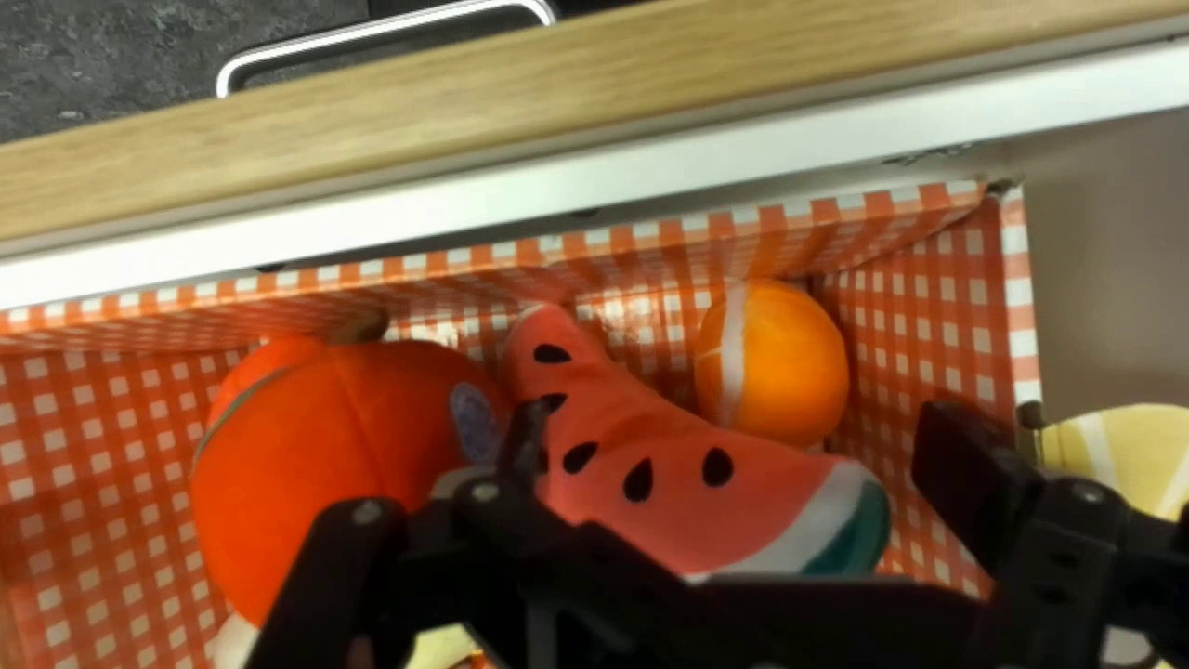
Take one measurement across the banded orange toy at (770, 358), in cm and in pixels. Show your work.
Actual span ~ 4.8 cm
Endpoints: (695, 337), (849, 381)
Span in pixels = sqrt((849 - 695)**2 + (381 - 337)**2) = 160 px
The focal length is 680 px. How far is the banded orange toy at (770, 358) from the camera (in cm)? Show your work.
Depth = focal length * actual span / span in pixels = 680 * 4.8 / 160 = 20.4 cm
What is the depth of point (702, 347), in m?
0.214
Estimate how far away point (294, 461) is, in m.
0.148
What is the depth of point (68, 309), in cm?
16.8
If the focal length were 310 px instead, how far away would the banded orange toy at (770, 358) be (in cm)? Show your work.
Depth = focal length * actual span / span in pixels = 310 * 4.8 / 160 = 9.3 cm
